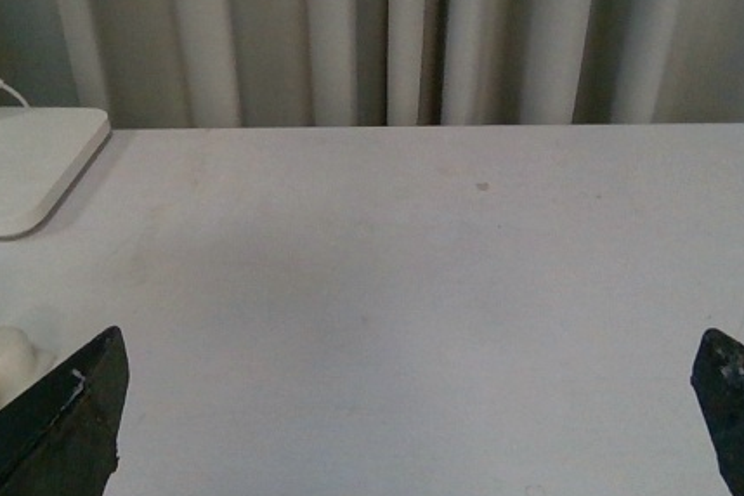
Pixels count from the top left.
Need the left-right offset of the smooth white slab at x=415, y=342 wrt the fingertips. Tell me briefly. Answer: 2.8 centimetres right, roughly.
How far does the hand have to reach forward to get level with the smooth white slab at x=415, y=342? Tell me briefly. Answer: That'd be 18.0 centimetres.
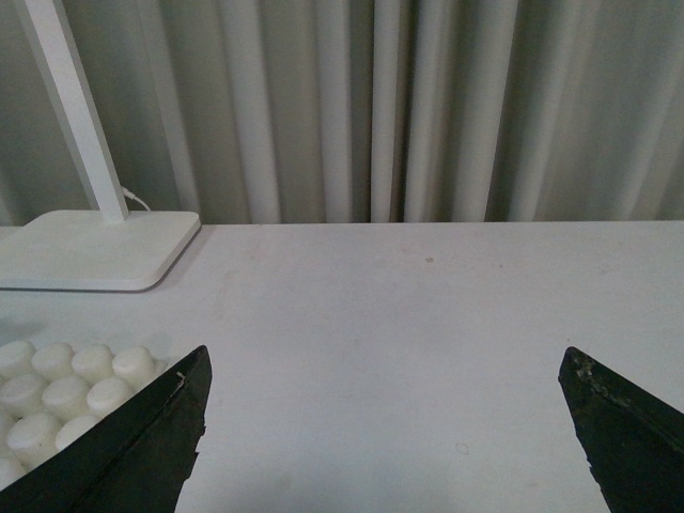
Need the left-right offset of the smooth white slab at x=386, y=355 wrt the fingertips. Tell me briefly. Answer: 2.7 centimetres right, roughly.
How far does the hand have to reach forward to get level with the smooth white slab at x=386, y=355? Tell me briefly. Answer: That'd be 18.2 centimetres.
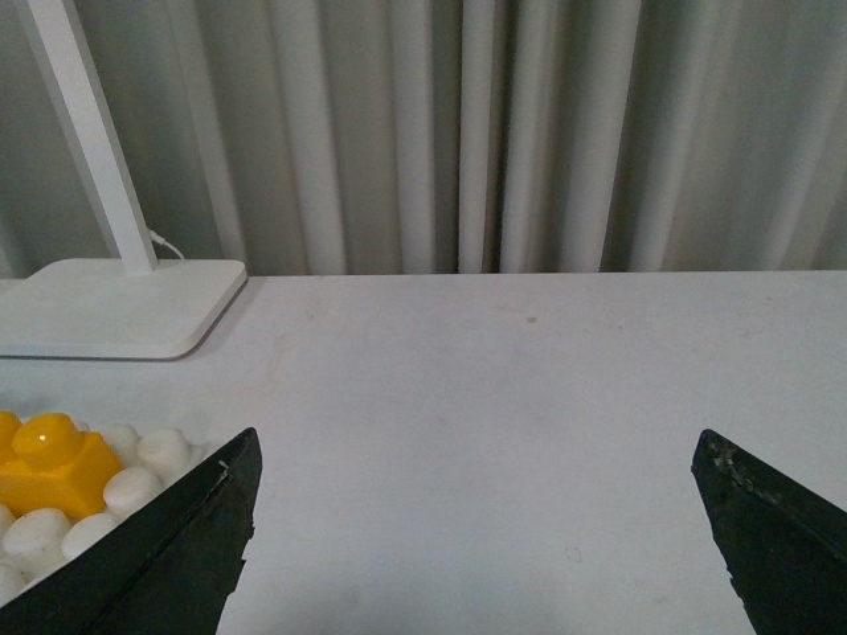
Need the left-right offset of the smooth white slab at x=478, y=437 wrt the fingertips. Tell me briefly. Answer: 2.6 centimetres right, roughly.
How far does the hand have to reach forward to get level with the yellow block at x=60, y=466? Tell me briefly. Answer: That'd be 10.9 centimetres.
